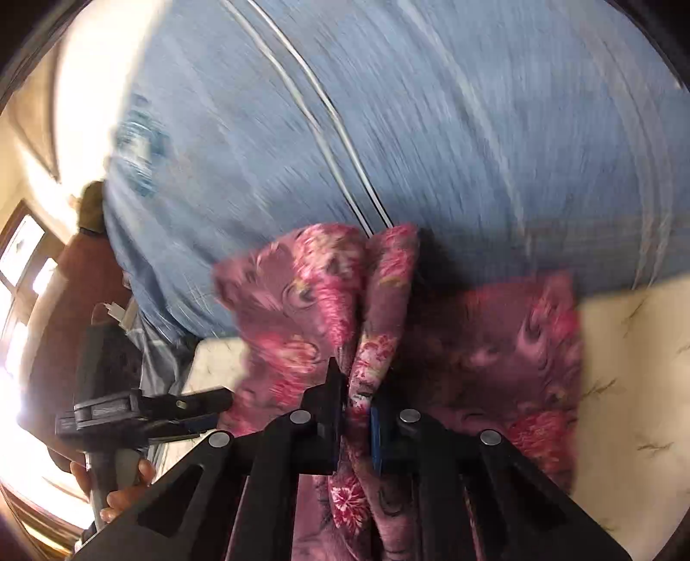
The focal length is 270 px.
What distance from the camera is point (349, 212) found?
16.2 cm

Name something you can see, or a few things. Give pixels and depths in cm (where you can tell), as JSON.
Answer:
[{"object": "blue blanket", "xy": [431, 129], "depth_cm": 10.5}, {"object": "garment", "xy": [495, 345]}]

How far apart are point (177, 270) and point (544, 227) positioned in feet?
1.385

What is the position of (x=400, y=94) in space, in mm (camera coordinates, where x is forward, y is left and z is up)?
(100, -25, 96)

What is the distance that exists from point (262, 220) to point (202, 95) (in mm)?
124

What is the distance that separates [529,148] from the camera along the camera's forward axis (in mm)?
87

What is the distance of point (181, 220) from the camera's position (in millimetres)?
256

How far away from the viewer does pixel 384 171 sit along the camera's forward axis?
0.133 metres

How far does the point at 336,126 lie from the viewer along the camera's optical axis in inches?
4.97

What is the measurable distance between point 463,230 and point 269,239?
5.89 inches

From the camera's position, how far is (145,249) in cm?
34.3

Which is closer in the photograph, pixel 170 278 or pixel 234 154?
pixel 234 154

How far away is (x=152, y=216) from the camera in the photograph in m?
0.281

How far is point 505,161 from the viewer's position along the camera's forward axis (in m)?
0.097

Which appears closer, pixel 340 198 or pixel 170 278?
pixel 340 198

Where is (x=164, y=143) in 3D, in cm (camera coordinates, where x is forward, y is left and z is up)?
(19.1, 19.1, 15.6)

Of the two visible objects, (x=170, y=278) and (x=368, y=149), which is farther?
(x=170, y=278)

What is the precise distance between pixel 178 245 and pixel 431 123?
1.062 ft
